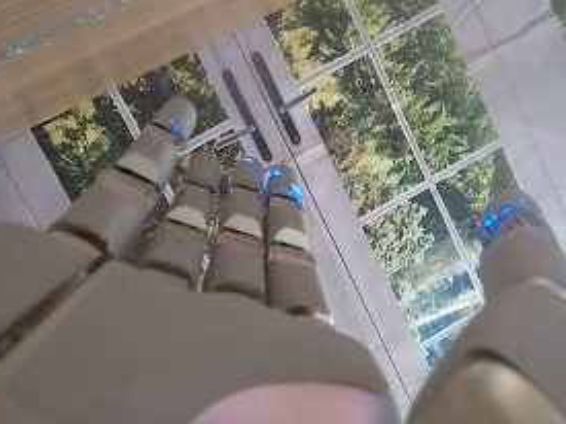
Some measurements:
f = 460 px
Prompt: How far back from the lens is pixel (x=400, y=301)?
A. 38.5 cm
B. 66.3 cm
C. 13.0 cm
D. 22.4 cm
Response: B.

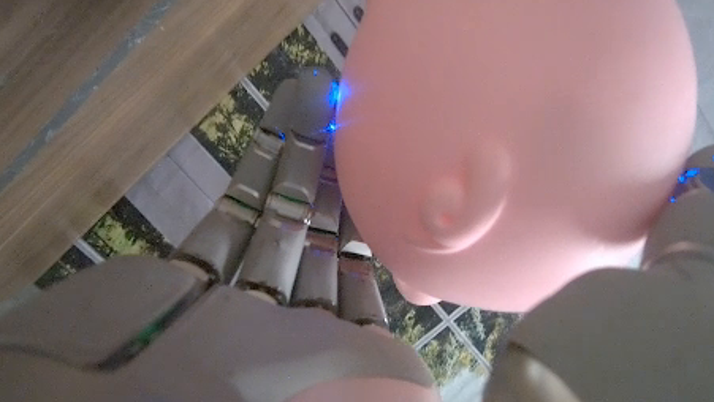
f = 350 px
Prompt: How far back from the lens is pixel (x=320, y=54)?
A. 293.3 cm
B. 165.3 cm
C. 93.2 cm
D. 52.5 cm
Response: D.

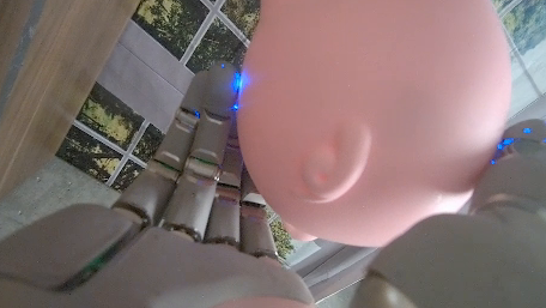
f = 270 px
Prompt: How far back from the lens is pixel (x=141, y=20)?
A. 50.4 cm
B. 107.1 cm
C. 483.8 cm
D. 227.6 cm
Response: A.

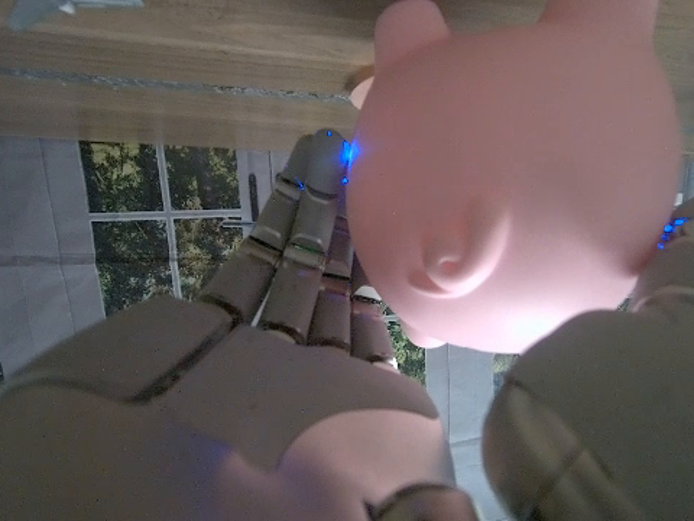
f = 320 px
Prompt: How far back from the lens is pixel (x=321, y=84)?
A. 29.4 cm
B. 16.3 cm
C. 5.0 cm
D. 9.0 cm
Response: A.

